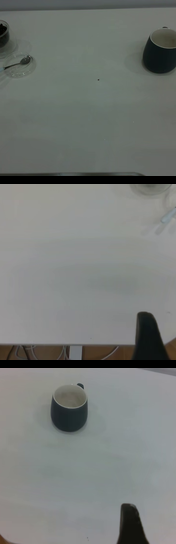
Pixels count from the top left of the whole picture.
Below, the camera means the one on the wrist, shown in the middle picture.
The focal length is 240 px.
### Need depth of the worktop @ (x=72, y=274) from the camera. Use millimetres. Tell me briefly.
Looking through the camera, the worktop @ (x=72, y=274) is about 530 mm away.

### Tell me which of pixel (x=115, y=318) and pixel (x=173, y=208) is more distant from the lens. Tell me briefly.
Measured from the camera, the farther of pixel (x=115, y=318) and pixel (x=173, y=208) is pixel (x=173, y=208).

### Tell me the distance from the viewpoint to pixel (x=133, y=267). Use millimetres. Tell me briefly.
Pixel (x=133, y=267) sits 520 mm from the camera.

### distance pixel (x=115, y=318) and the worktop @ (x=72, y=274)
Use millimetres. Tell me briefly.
The estimated distance from the worktop @ (x=72, y=274) to pixel (x=115, y=318) is 132 mm.

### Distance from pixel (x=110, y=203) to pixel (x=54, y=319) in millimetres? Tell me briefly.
The real-world distance between pixel (x=54, y=319) and pixel (x=110, y=203) is approximately 307 mm.

